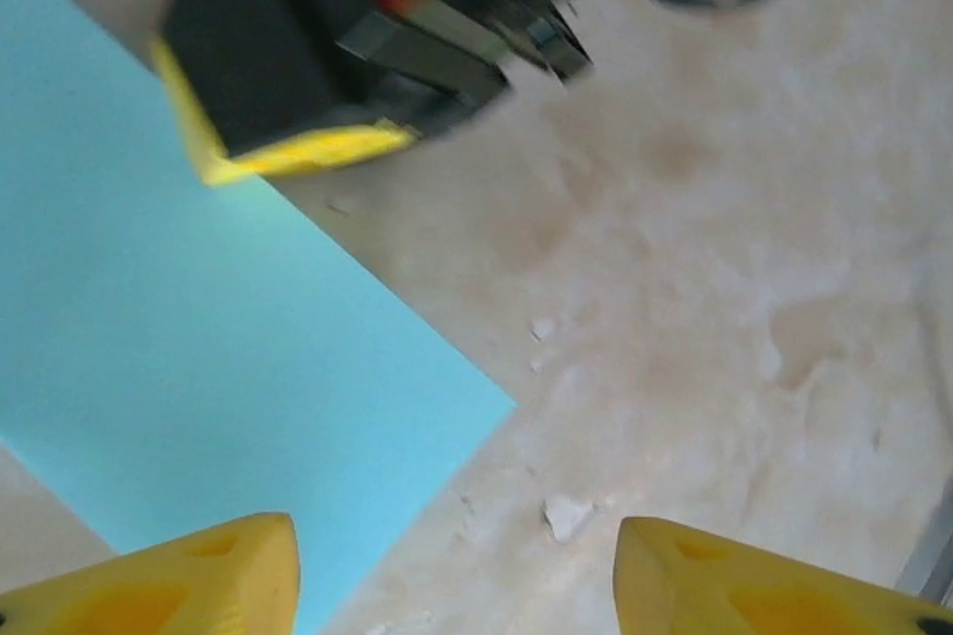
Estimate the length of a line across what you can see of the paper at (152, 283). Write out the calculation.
Actual span ≈ 9.5 cm
Endpoints: (7, 444), (245, 181)
Span in pixels = √((245 − 7)² + (444 − 181)²) = 355 px
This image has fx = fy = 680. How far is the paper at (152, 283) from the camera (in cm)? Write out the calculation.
Depth = focal length × actual span ÷ span in pixels = 680 × 9.5 ÷ 355 = 18.2 cm
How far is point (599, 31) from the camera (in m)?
0.25
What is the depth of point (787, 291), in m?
0.24
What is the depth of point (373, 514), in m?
0.19
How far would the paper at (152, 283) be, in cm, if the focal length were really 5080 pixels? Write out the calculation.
Depth = focal length × actual span ÷ span in pixels = 5080 × 9.5 ÷ 355 = 135.9 cm
